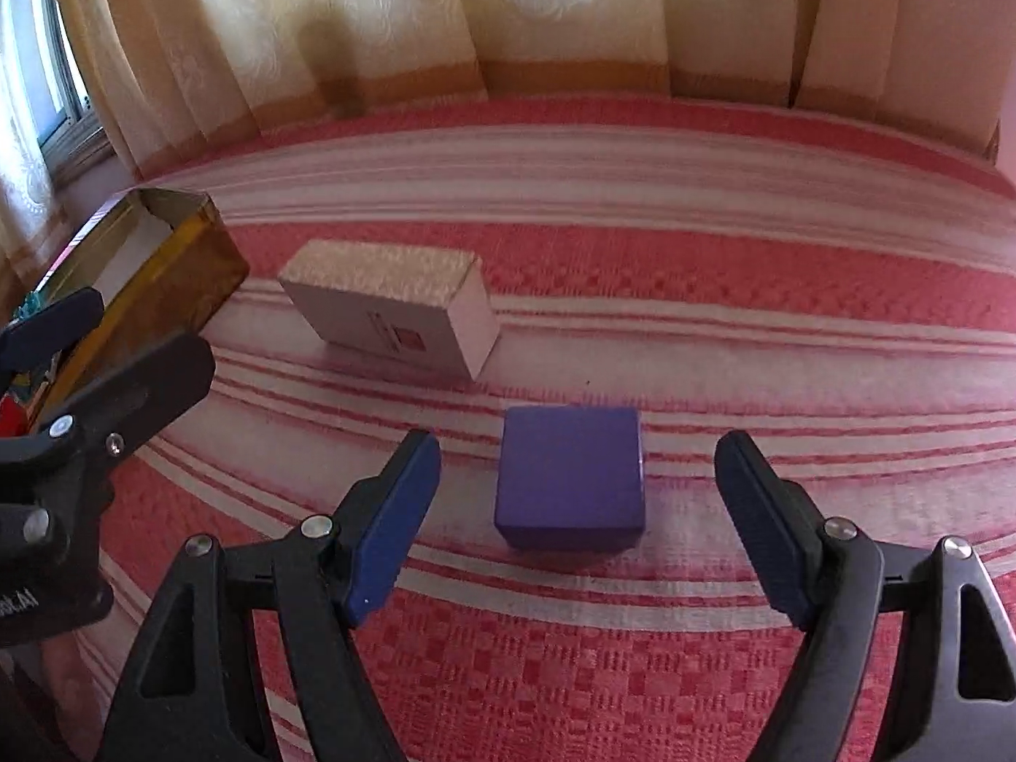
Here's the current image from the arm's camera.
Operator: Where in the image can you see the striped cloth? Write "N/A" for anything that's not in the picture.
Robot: (790, 282)
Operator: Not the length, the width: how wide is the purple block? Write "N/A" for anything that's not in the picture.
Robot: About 3.9 cm.
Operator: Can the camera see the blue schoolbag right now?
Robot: No.
